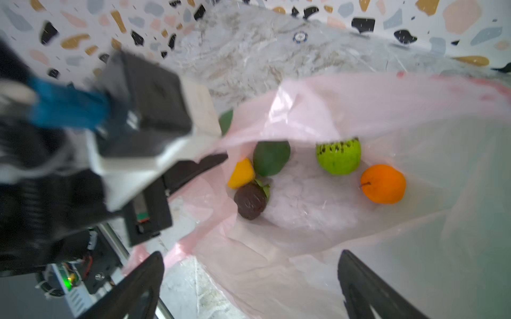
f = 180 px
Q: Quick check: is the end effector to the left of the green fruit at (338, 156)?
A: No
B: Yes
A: B
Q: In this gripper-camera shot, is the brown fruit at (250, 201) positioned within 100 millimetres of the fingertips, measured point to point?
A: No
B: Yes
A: A
